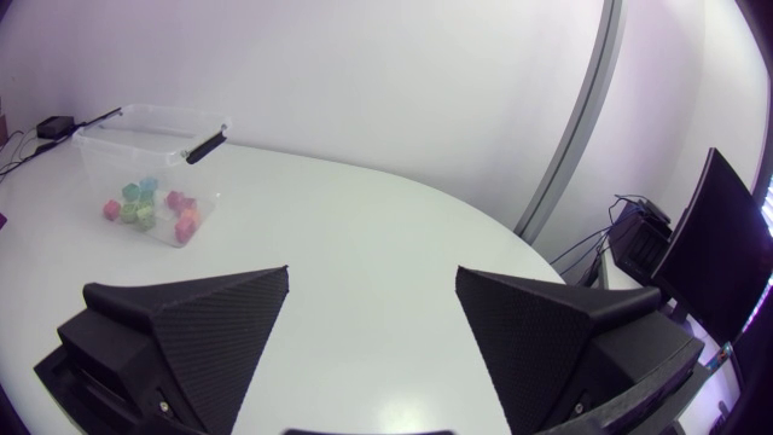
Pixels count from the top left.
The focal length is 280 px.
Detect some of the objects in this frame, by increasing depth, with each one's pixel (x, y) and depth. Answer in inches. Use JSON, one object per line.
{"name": "blue cube", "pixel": [147, 184], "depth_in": 11.4}
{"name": "red cube", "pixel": [174, 199], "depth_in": 12.5}
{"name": "green cube", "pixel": [145, 215], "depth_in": 13.0}
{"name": "red cube", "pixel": [185, 228], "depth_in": 14.4}

